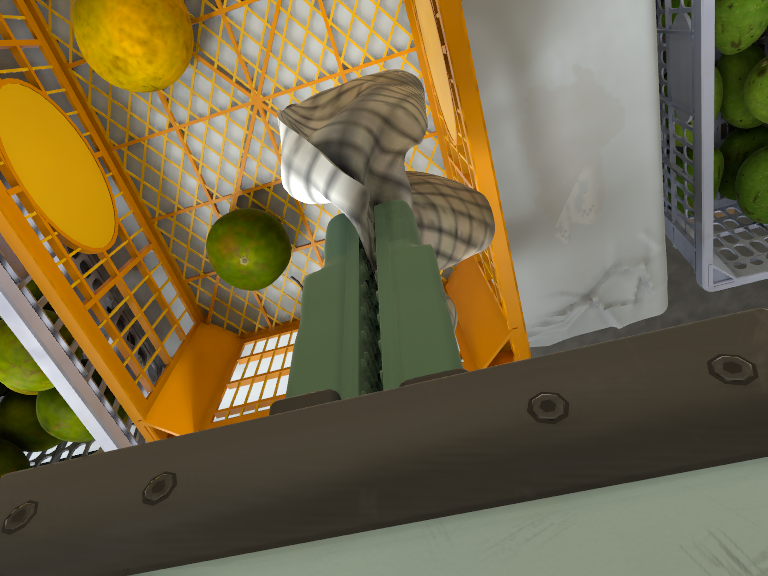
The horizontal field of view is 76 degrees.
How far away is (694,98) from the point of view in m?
0.466

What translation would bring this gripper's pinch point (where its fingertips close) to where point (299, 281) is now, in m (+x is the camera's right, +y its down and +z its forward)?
(-0.074, 0.010, 0.298)

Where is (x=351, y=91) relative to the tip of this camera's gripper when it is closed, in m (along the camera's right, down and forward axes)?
(-0.010, -0.059, 0.037)

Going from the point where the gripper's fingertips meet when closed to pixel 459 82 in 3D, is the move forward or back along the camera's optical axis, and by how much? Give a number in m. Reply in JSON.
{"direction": "forward", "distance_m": 0.104}

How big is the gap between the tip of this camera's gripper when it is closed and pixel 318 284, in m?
0.040

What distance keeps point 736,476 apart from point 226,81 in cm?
39.9

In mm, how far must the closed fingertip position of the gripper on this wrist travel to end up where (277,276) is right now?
253

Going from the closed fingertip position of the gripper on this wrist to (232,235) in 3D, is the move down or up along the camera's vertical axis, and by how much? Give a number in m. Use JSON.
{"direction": "up", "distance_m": 0.023}

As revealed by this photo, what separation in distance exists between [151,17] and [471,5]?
0.692ft

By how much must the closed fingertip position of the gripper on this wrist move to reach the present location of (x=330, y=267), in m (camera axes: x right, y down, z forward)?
(-0.011, 0.011, -0.030)

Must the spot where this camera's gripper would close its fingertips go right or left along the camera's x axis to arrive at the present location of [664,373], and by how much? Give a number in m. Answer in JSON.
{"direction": "right", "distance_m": 0.035}

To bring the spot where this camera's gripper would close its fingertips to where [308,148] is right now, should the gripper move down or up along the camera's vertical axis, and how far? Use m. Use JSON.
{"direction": "up", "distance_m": 0.020}

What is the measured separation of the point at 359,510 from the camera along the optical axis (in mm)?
55

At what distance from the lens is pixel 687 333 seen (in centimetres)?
6.2

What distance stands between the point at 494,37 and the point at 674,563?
381 mm

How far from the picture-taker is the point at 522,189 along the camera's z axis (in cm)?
41.1

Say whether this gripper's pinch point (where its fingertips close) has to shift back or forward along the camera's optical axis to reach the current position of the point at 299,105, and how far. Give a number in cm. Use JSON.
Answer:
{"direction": "forward", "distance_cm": 4.7}

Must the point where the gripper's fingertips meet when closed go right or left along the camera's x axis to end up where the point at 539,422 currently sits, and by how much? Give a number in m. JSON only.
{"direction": "right", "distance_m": 0.021}

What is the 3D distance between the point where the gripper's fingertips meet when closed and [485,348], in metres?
0.215

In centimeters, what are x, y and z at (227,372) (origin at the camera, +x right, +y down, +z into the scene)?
(-13.7, 7.4, 43.3)
